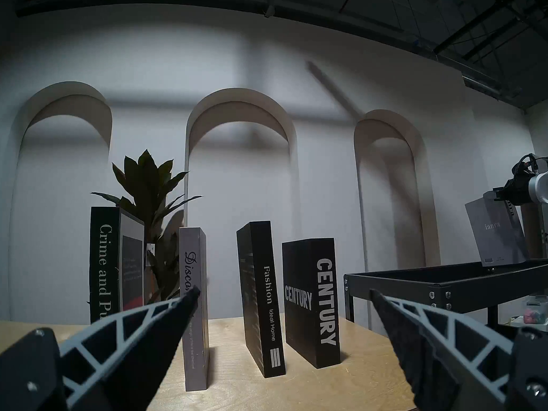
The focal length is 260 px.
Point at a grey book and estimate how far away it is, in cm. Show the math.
Location: (192, 238)
Opposite edges: (191, 227), (196, 390)
Size in the image = √((196 − 191)² + (390 − 227)²) = 163 px
True size ≈ 23.8 cm
Distance = focal length × true size / size in the image = 260 × 23.8 / 163 = 38.0 cm
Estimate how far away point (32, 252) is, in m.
1.456
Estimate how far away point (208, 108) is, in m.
1.956
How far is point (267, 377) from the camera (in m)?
0.393
